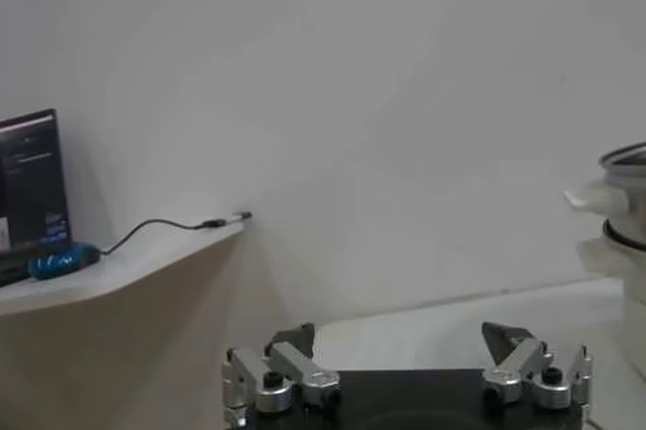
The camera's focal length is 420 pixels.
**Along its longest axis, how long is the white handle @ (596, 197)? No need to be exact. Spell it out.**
sixty-three millimetres

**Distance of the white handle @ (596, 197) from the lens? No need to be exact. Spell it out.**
three hundred eighty-eight millimetres

